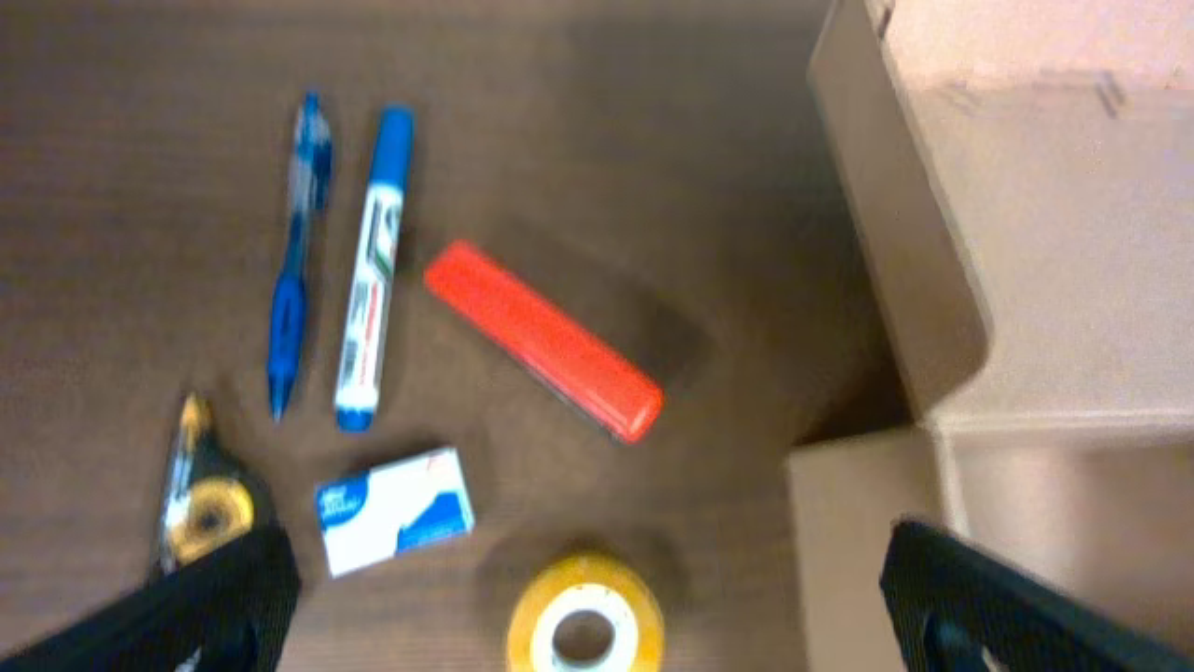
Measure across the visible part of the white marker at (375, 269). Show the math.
True size ~ 14.2 cm
Opposite edges: (352, 432), (398, 107)
Apparent size = sqrt((398 - 352)**2 + (432 - 107)**2) = 328 px
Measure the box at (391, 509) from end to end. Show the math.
True size ~ 5.4 cm
Opposite edges: (321, 533), (465, 486)
Apparent size = sqrt((465 - 321)**2 + (533 - 486)**2) = 151 px
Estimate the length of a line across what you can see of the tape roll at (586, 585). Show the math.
True size ~ 5.2 cm
Opposite edges: (513, 613), (659, 613)
Apparent size = 659 - 513 = 146 px
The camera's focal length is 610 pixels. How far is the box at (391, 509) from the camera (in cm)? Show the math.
Depth = focal length * true size / apparent size = 610 * 5.4 / 151 = 21.8 cm
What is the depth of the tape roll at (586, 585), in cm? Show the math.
Depth = focal length * true size / apparent size = 610 * 5.2 / 146 = 21.7 cm
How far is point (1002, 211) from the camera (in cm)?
18.8
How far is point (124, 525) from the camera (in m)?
0.23
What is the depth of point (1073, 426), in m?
0.16
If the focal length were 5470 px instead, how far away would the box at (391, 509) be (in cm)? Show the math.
Depth = focal length * true size / apparent size = 5470 * 5.4 / 151 = 195.6 cm
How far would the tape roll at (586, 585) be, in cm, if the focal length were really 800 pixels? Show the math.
Depth = focal length * true size / apparent size = 800 * 5.2 / 146 = 28.5 cm
